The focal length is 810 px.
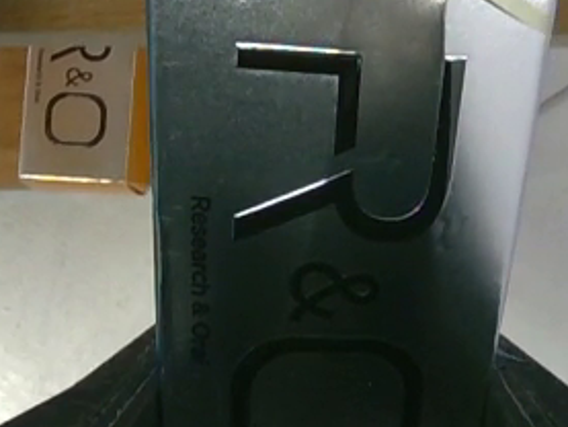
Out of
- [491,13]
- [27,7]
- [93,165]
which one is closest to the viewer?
[491,13]

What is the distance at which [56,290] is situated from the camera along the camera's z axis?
1.298 feet

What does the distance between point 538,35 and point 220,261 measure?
1.83 inches

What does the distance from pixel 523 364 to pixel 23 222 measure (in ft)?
1.071

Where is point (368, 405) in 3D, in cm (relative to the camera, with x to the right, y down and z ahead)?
(1.1, 2.6, 10.8)

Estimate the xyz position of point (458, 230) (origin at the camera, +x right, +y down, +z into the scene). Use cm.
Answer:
(2.2, 0.2, 10.0)

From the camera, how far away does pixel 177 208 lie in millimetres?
99

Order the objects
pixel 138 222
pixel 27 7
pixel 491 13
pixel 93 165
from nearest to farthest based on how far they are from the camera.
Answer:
1. pixel 491 13
2. pixel 27 7
3. pixel 93 165
4. pixel 138 222

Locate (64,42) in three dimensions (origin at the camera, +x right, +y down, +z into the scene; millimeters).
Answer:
(-41, -32, 155)

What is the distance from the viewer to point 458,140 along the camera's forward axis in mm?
96

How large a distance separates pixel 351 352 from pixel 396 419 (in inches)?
0.50

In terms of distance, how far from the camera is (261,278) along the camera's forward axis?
10.2 cm

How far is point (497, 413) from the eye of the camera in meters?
0.106

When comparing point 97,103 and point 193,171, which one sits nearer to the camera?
point 193,171

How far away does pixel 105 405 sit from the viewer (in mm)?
102

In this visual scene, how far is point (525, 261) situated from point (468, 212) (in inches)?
12.20

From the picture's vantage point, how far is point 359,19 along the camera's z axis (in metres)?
0.091

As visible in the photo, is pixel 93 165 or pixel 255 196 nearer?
pixel 255 196

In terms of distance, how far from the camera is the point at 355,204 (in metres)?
0.098

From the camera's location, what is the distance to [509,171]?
0.098 metres

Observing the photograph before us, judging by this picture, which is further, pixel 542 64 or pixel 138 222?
pixel 138 222

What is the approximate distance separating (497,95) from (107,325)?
32.6 cm
